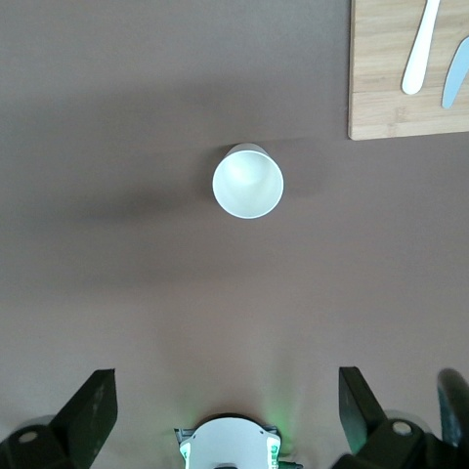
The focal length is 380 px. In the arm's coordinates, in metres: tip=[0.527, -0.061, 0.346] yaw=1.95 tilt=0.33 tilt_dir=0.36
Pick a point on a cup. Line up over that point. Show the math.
Cup: pixel (248, 185)
Spot straight below the gripper: (241, 164)
Error right in the picture ≈ 0.009 m
Error up in the picture ≈ -0.025 m
Picture right, in the arm's axes = (cos(yaw), sin(yaw)) = (cos(1.95), sin(1.95)) = (-0.370, 0.929)
Picture up, in the arm's axes = (-sin(yaw), cos(yaw)) = (-0.929, -0.370)
Move = error right * picture right + error up * picture up = 0.009 * (-0.370, 0.929) + (-0.025) * (-0.929, -0.370) = (0.020, 0.018) m
Target = tip + move = (0.527, -0.061) + (0.020, 0.018) = (0.547, -0.043) m
Length of the move = sqrt(0.020^2 + 0.018^2) = 0.027 m
Already lined up (within 0.02 m)? 0.027 >= 0.02, so no
